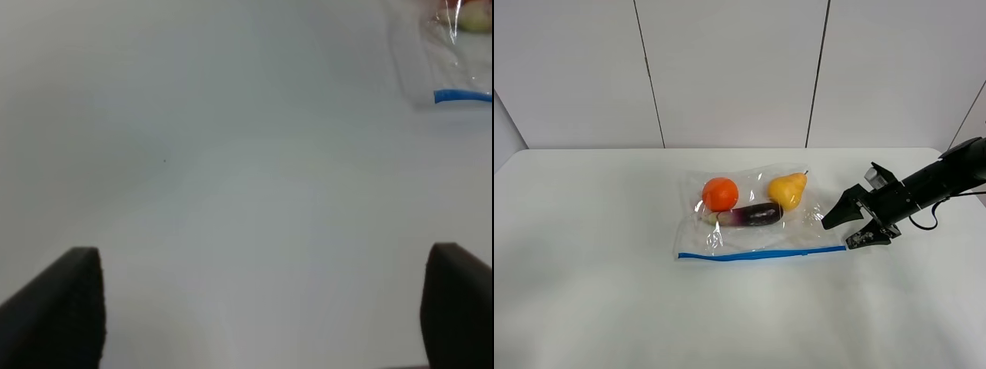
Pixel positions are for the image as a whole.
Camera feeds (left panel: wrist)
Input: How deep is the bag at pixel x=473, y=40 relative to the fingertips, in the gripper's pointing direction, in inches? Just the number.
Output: 14.6
